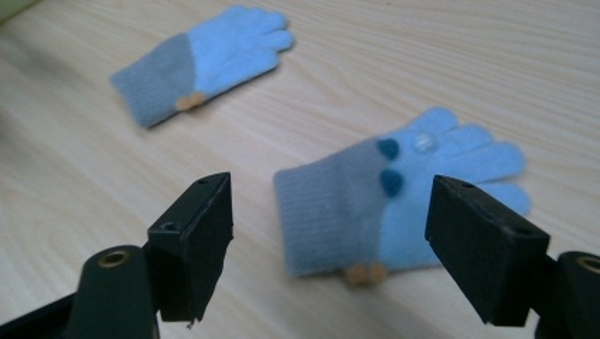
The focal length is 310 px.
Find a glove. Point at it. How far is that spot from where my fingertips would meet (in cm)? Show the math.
Where the fingertips would meet: pixel (323, 187), depth ≈ 11.2 cm
Glove: pixel (211, 58), depth ≈ 22.1 cm
Forward = object depth − fingertip depth = 22.1 − 11.2 = 10.9 cm
Right of the fingertips ≈ -7.2 cm
Down from the fingertips ≈ -8.6 cm
Distance = √(forward² + right² + down²) = √(10.9² + (-7.2)² + (-8.6)²) = 15.6 cm
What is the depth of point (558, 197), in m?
0.160
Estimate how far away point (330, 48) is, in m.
0.231
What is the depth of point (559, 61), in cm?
20.6
